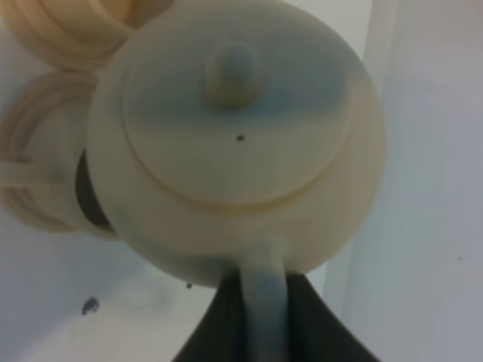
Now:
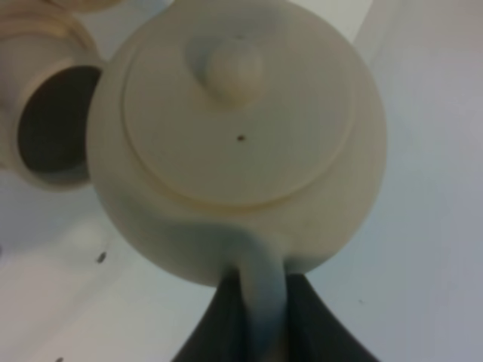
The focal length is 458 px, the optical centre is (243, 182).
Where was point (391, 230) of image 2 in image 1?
[470, 178]
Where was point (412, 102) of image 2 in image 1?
[454, 42]
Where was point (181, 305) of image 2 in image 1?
hidden
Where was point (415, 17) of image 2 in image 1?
out of view
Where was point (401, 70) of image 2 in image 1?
[432, 13]
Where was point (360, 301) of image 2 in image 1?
[459, 258]
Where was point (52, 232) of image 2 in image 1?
[139, 272]
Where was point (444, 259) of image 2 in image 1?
out of view
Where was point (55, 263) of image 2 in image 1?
[150, 299]
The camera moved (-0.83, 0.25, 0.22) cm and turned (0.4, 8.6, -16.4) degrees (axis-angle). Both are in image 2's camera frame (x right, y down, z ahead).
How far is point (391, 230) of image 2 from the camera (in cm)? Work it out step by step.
In image 1: (470, 178)
Lens distortion: small
Corrected for the turn = (470, 178) rotated by (-0.4, -8.6, 16.4) degrees = (383, 232)
Shift in x = 383 - 391 = -8 px, too small to triangulate
Depth by eye ~ 45.6 cm
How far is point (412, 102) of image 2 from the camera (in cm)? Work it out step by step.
In image 1: (454, 42)
Lens distortion: small
Corrected for the turn = (454, 42) rotated by (-0.4, -8.6, 16.4) degrees = (404, 106)
Shift in x = 404 - 412 = -8 px, too small to triangulate
Depth by eye ~ 44.7 cm
